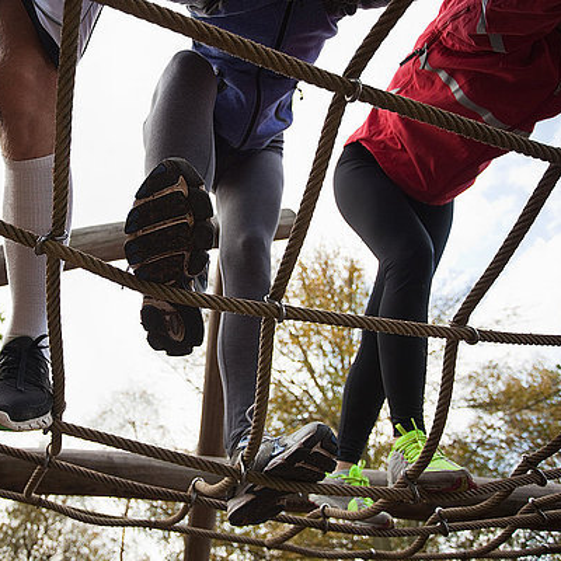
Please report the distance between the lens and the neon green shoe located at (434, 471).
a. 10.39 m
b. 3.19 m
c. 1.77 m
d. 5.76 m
c
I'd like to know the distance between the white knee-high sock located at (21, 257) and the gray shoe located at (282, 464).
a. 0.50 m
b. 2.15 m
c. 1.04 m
a
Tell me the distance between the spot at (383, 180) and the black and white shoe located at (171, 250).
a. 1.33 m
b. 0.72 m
b
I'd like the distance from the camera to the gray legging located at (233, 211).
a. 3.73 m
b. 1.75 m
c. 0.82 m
b
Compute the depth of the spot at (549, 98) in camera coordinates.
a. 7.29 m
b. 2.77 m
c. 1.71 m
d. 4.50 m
c
